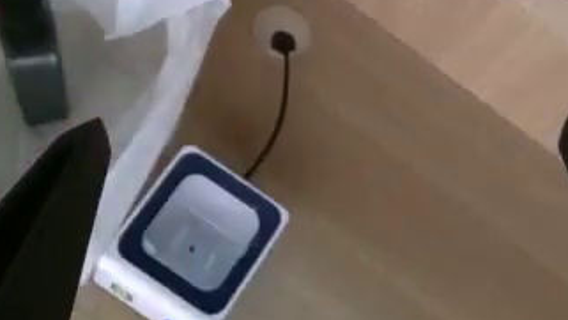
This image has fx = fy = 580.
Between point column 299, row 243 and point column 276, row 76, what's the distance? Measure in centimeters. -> Approximately 15.2 cm.
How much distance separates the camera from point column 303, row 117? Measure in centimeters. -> I'd estimate 51.2 cm.
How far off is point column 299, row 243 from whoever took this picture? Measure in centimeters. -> It's about 46.9 cm away.
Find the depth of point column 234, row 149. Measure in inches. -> 19.2 in from the camera.
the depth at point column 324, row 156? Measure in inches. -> Close to 19.8 in.
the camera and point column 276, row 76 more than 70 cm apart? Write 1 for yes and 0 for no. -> 0
